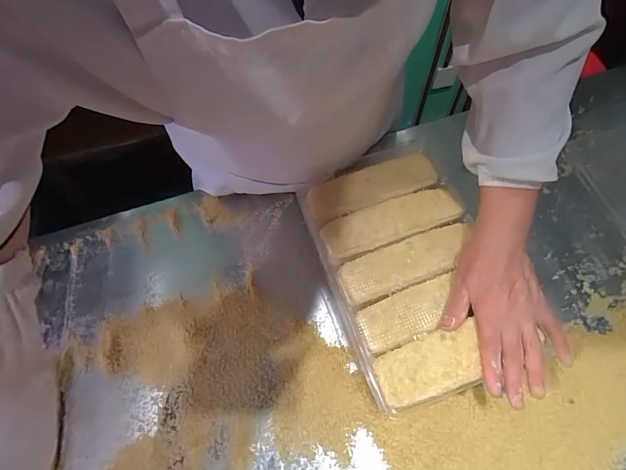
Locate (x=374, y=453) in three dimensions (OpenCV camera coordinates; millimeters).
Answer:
(78, 276, 458)

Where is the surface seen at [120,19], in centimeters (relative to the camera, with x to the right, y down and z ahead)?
(-10.4, -11.7, 19.7)

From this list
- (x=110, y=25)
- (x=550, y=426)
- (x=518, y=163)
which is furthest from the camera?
(x=550, y=426)

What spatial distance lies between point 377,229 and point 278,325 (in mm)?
202

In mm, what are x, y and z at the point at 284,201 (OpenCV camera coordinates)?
(-50, -59, 630)

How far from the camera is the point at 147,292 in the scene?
575 mm

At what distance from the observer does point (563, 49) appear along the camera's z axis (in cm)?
33.6

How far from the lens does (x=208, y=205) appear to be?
638mm

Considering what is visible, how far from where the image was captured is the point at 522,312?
38.8 cm

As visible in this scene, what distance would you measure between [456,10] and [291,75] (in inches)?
8.72

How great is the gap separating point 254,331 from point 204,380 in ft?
0.304

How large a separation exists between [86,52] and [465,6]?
1.079 feet

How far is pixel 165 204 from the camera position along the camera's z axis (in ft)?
2.125

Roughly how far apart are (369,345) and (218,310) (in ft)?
0.817

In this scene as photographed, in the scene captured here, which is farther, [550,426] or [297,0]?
[550,426]

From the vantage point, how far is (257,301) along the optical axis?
1.804 feet

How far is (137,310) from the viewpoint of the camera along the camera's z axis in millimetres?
563

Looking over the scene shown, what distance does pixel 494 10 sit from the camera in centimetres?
32.1

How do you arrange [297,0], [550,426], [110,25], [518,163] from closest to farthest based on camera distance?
[110,25], [297,0], [518,163], [550,426]

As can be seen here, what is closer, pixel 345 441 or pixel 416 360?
pixel 416 360

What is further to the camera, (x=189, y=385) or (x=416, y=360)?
(x=189, y=385)

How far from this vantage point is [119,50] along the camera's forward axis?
20.9 centimetres

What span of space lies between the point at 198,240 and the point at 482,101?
0.459 m
